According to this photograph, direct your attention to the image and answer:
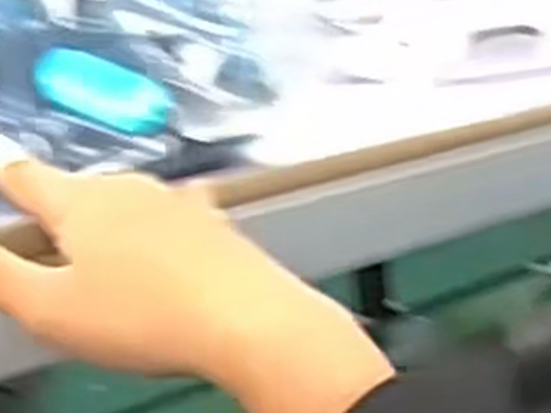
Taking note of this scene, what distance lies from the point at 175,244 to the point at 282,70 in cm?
42.7

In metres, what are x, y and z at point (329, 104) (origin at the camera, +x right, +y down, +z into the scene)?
(0.035, -0.067, 0.813)

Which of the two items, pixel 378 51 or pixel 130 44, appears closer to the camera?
pixel 130 44

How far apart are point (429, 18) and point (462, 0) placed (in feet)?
0.089

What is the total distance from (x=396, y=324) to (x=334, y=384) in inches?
54.24

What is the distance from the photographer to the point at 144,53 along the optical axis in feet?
1.794

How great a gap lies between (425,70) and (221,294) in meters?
0.444

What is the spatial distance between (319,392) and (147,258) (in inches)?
2.97

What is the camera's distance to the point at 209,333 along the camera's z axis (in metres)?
0.375

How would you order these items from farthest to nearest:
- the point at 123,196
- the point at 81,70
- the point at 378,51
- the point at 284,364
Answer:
1. the point at 378,51
2. the point at 81,70
3. the point at 123,196
4. the point at 284,364

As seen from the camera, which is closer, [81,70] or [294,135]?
[81,70]

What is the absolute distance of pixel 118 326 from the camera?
387 millimetres

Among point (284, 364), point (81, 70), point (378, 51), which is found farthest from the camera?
point (378, 51)

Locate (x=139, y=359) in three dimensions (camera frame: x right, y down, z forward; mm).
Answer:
(-42, 47, 385)

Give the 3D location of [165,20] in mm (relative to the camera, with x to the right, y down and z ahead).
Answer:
(-50, -84, 554)

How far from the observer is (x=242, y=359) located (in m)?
0.370

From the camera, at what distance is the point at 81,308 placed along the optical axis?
39.1 centimetres

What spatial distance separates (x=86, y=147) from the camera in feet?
1.718

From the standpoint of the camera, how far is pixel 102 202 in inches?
16.62

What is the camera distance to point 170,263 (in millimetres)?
395

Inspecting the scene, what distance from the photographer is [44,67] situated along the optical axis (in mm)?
530

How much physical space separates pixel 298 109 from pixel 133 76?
0.963 feet

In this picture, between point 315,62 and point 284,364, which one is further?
point 315,62
